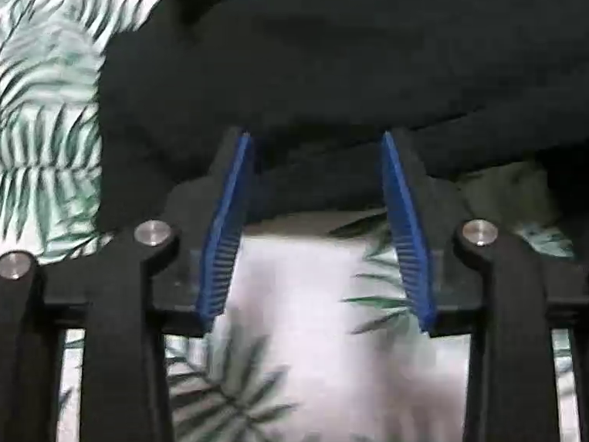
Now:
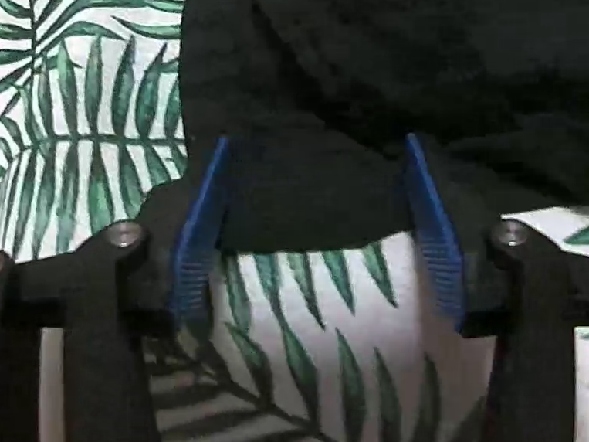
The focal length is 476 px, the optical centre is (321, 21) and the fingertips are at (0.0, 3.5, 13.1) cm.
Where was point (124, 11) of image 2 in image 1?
[58, 88]
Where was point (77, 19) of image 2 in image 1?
[28, 94]
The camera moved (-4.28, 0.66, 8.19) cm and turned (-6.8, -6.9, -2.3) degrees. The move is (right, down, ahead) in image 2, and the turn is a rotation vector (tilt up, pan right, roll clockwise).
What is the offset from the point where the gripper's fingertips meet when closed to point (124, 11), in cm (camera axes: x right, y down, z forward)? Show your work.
Match in image 1: (58, 88)
Lens distortion: too large to triangulate
Depth ≈ 14.9 cm
Right of the camera ≈ -6.5 cm
Down from the camera ≈ -0.3 cm
From the fingertips = (right, down, depth) - fingertips = (-6.5, -0.3, 14.9) - (0.0, 3.5, 13.1) = (-6.5, -3.8, 1.8) cm
If I closed now, would that point be between the fingertips? no
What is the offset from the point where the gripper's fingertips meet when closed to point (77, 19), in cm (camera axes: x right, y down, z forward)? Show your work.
Match in image 1: (28, 94)
Lens distortion: too large to triangulate
Depth ≈ 14.7 cm
Right of the camera ≈ -8.3 cm
Down from the camera ≈ 0.0 cm
From the fingertips = (right, down, depth) - fingertips = (-8.3, 0.0, 14.7) - (0.0, 3.5, 13.1) = (-8.3, -3.5, 1.6) cm
If I closed now, would that point be between the fingertips? no
